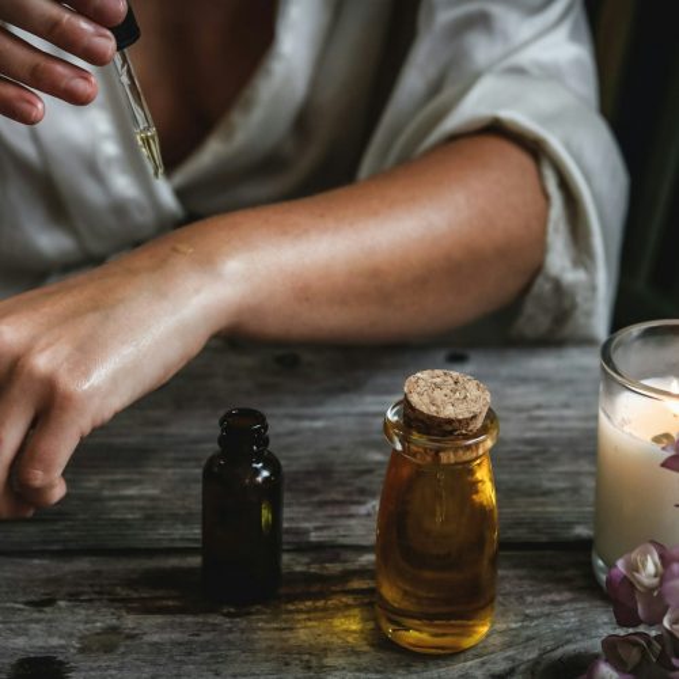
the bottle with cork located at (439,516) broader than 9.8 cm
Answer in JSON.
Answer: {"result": false}
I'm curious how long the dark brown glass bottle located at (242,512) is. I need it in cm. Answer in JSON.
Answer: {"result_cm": 8}
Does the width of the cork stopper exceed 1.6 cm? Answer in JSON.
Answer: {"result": true}
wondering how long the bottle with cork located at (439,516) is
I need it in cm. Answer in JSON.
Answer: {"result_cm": 11}
